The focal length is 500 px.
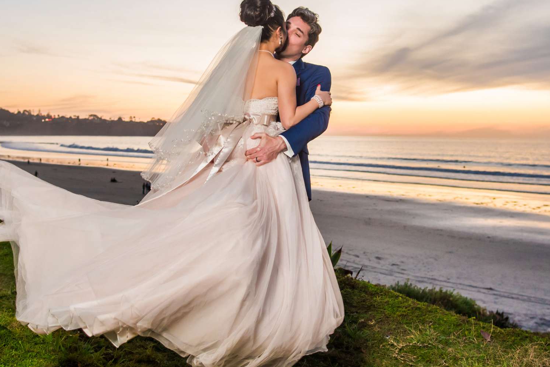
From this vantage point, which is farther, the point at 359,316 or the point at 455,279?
the point at 455,279

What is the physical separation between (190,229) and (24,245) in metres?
1.20

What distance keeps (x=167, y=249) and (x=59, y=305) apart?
666mm

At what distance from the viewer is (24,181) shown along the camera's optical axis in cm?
363

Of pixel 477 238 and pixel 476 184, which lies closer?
pixel 477 238

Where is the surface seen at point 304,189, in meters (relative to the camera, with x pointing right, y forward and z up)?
(0.21, 3.64, -0.04)

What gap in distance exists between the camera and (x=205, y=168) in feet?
11.9

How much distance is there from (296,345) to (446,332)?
250 centimetres

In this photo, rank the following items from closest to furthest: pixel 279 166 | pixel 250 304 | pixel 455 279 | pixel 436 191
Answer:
pixel 250 304 → pixel 279 166 → pixel 455 279 → pixel 436 191

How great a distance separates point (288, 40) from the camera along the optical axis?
3.76 m

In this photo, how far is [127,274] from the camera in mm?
2815

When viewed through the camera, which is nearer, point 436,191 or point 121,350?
point 121,350

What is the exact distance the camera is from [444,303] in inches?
269

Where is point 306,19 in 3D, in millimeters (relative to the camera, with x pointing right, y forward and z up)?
(235, 3740, 1245)

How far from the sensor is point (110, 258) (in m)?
2.91

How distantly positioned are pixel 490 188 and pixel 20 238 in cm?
2869

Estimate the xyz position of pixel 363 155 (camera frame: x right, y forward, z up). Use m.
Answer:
(10.07, 58.42, 3.26)

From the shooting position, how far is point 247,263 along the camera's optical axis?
278 cm

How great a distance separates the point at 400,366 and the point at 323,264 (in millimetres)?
1479

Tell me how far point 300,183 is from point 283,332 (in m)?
1.09

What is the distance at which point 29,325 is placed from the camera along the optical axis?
286 centimetres

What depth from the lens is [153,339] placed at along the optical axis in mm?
4157

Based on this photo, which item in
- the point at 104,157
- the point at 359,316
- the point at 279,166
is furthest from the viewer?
the point at 104,157
